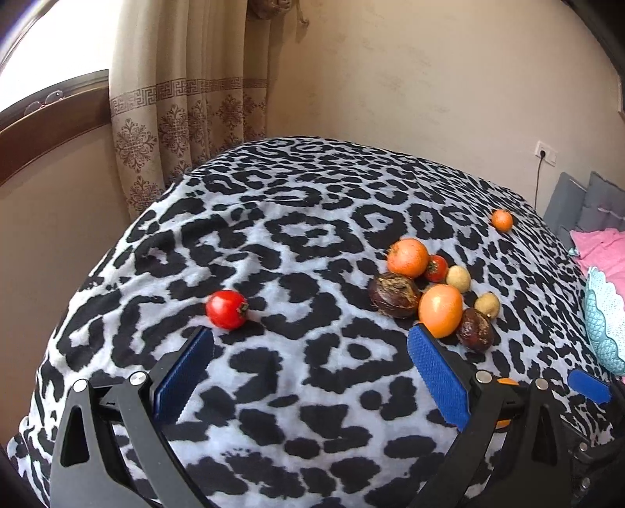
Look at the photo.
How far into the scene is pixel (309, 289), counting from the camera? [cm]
Approximately 19.6 cm.
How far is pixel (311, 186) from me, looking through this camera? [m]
Depth: 0.318 m.
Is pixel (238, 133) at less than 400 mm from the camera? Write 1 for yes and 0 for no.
0
